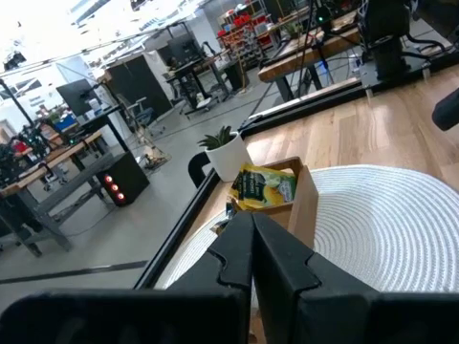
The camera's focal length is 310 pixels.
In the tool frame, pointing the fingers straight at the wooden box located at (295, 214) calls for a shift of 6.3 centimeters to the right and 10.4 centimeters down.
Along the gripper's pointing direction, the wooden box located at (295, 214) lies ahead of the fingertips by 21.4 centimeters.
